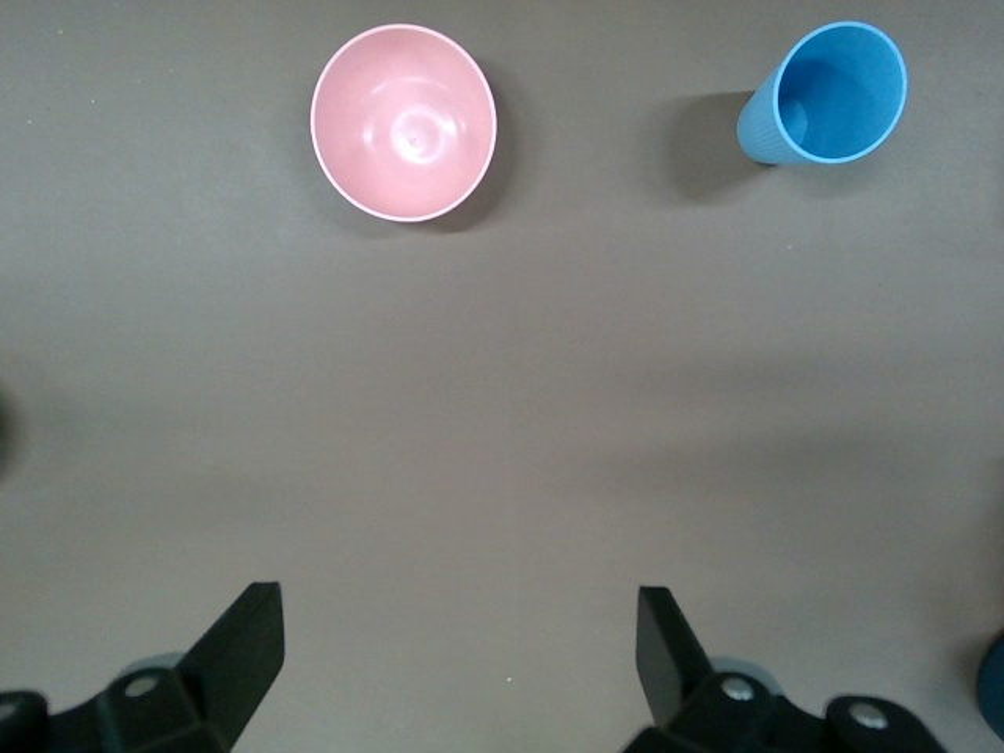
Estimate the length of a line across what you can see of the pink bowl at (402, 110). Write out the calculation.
Actual size: about 13.5 cm
Opposite edges: (311, 122), (496, 122)
Size in the image = 496 - 311 = 185 px
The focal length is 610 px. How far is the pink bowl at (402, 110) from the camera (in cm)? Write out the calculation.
Distance = focal length * actual size / size in the image = 610 * 13.5 / 185 = 44.5 cm
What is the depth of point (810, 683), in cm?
58.1
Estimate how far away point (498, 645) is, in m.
0.582
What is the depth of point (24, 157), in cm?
50.1
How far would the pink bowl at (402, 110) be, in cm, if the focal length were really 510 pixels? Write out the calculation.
Distance = focal length * actual size / size in the image = 510 * 13.5 / 185 = 37.2 cm
